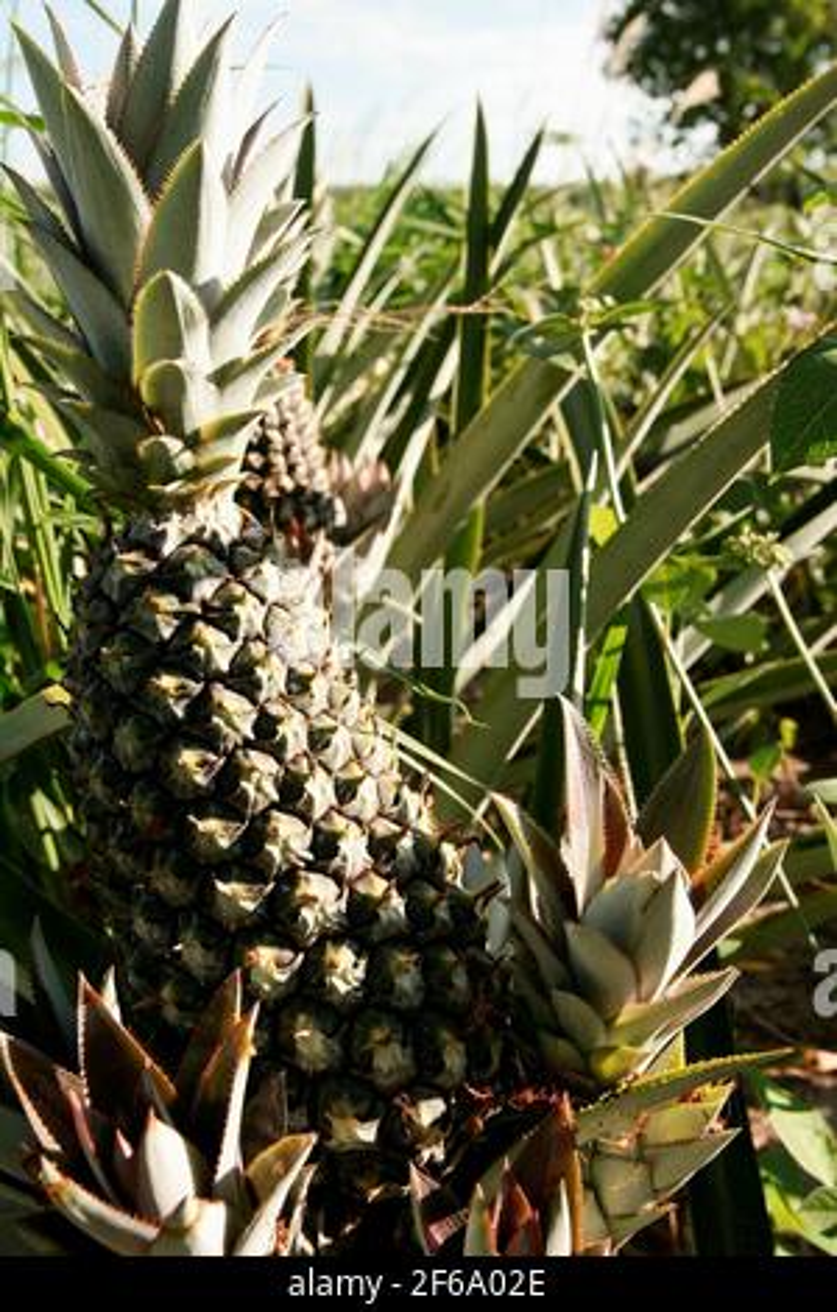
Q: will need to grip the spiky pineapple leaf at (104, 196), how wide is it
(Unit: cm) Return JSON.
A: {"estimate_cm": 2.0}
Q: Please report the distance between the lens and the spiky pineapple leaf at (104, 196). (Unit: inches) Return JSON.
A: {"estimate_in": 26.3}
